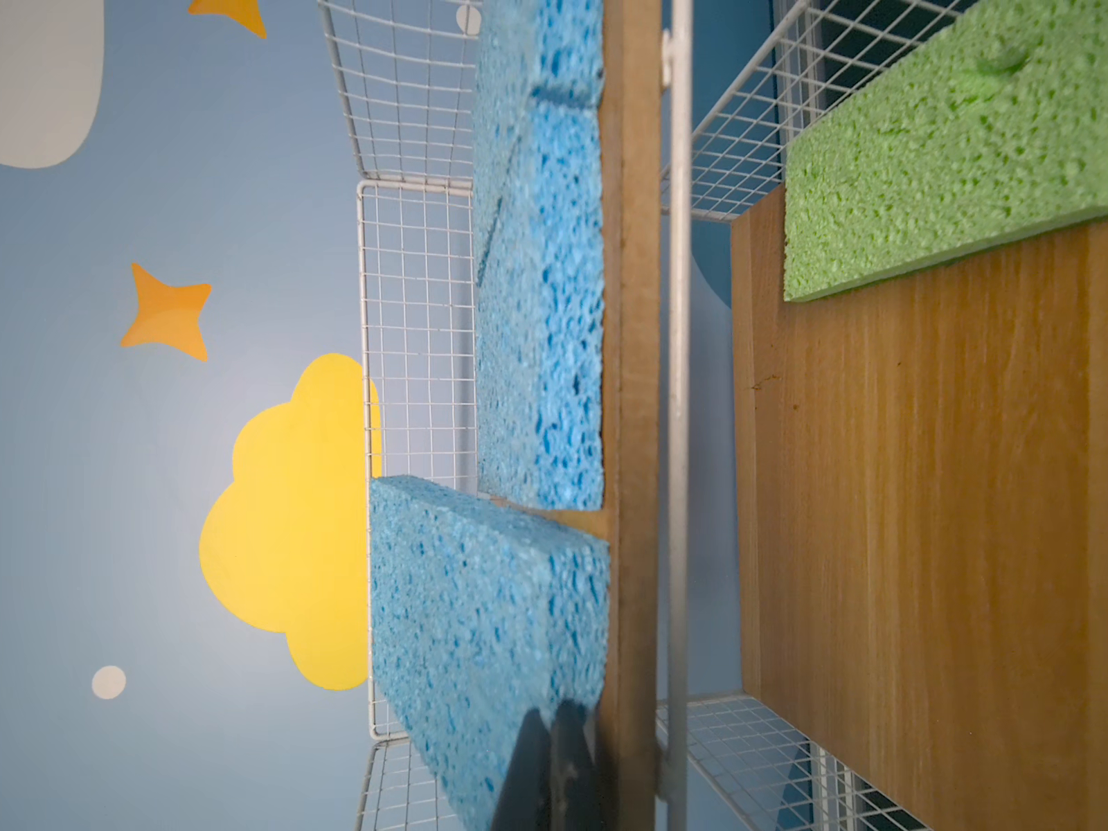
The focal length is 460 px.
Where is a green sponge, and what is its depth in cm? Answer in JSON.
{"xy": [983, 148], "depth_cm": 15.1}
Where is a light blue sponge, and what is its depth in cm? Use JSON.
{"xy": [539, 39], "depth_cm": 8.7}
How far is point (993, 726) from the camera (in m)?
0.170
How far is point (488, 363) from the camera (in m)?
0.159
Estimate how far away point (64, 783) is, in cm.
32.5
